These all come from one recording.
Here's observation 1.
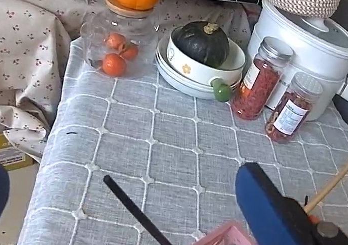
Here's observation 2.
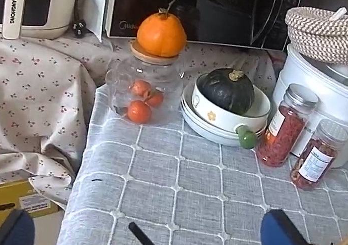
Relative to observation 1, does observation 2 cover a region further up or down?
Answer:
Up
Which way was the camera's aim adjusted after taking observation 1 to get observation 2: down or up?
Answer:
Up
